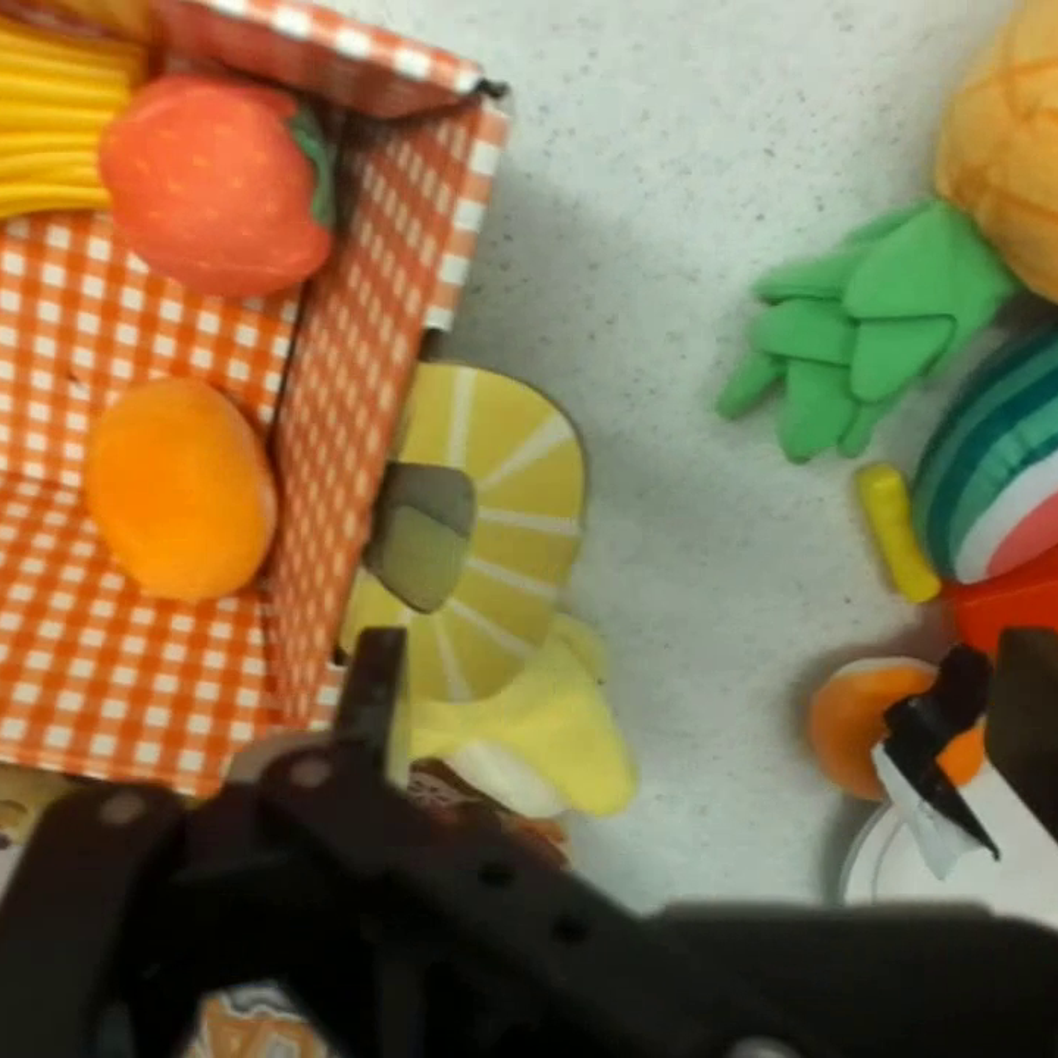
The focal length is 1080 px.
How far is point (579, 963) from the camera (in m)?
0.081
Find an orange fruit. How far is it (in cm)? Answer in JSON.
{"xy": [181, 492], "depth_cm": 27.8}
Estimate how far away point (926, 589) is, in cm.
35.5
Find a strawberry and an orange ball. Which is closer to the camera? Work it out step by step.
Strawberry: at (215, 182), depth ≈ 23.4 cm
Orange ball: at (845, 729), depth ≈ 36.4 cm
Depths: 23.4 < 36.4
Answer: strawberry
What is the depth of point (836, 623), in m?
0.378
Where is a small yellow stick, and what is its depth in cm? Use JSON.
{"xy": [897, 532], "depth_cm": 34.6}
